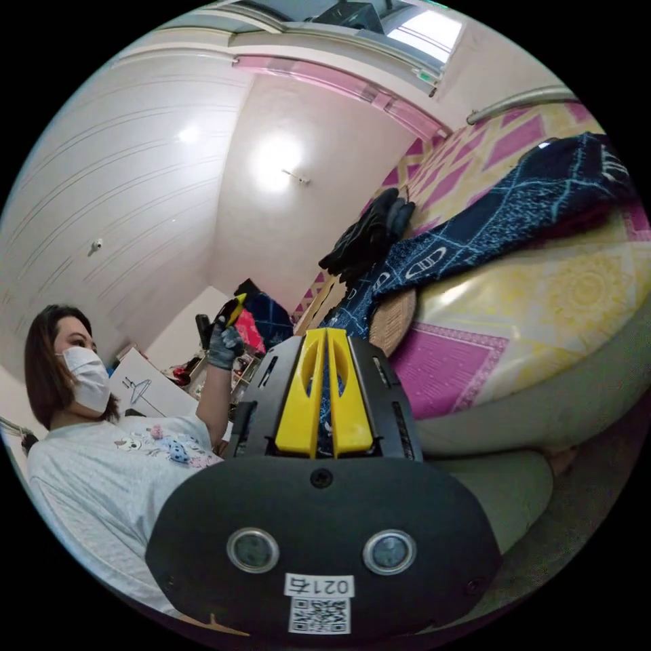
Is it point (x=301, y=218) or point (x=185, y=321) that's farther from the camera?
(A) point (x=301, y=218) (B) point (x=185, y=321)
(B)

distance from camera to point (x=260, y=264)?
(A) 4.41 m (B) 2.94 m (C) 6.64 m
(B)

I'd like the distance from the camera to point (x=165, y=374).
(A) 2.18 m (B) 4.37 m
(A)

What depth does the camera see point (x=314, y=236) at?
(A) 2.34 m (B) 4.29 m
(A)

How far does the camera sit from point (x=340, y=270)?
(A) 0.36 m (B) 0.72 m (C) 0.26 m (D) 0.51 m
(B)

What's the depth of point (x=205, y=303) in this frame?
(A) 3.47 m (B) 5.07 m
(A)

